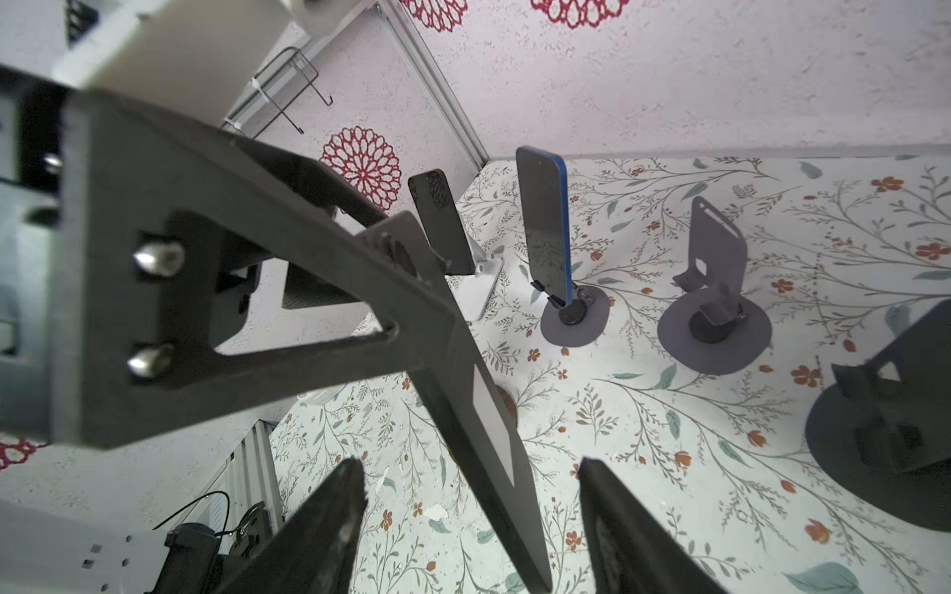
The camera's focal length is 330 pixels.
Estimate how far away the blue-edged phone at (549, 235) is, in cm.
31.3
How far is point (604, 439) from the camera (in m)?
0.312
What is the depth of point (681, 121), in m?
0.462
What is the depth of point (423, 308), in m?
0.087
